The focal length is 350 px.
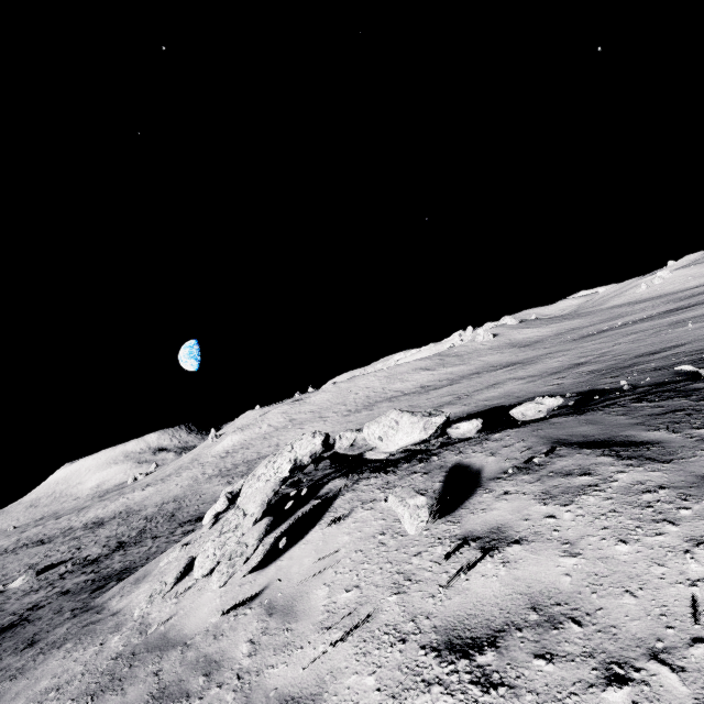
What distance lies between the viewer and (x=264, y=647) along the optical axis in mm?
3338

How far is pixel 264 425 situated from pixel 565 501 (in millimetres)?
76190

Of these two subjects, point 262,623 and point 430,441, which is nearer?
point 262,623

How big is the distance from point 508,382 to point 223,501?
37936 mm

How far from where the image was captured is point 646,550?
2.45m

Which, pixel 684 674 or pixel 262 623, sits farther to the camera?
pixel 262 623

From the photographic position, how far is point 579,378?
96.5 ft

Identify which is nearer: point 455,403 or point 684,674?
point 684,674

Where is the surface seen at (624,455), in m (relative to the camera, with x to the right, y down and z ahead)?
(2.83, 1.08, 3.66)

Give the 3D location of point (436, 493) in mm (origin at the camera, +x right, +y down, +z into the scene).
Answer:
(1117, 1876, 4672)

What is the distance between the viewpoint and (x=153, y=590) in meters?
5.83

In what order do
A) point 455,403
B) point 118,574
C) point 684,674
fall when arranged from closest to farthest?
point 684,674 → point 118,574 → point 455,403

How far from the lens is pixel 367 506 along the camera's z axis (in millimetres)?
5273

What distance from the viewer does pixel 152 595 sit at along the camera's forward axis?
5676mm

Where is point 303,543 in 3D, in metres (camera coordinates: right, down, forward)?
(-0.71, 2.78, 5.09)

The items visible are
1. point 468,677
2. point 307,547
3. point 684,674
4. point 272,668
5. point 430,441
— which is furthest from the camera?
point 430,441

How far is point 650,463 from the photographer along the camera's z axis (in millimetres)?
3357

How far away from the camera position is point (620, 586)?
228cm

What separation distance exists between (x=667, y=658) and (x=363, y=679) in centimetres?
186

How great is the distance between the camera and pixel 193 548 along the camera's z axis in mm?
7316

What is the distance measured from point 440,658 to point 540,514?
1.59m

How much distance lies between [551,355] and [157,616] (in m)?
52.0

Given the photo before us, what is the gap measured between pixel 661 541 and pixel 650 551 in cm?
12
